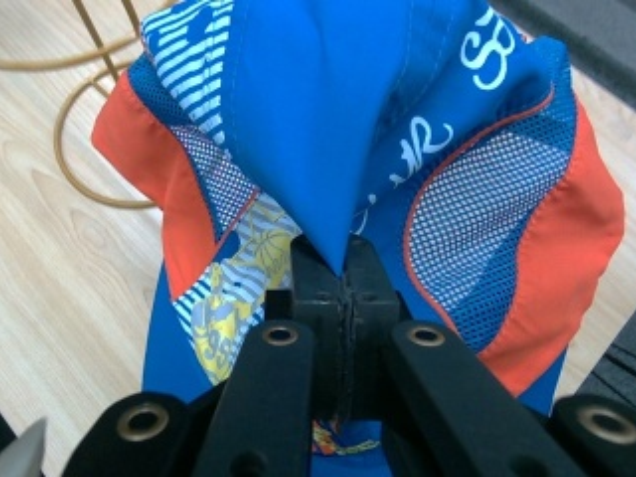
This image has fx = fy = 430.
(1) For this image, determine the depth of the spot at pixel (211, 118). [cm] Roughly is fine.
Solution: 10 centimeters
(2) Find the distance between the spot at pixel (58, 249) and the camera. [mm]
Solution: 347 millimeters
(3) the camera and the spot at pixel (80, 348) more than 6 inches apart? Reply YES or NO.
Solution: YES
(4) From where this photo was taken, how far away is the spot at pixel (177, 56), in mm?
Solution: 102 millimeters
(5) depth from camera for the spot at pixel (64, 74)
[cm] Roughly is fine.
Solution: 40 centimeters
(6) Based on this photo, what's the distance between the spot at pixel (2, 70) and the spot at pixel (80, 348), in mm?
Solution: 286 millimeters
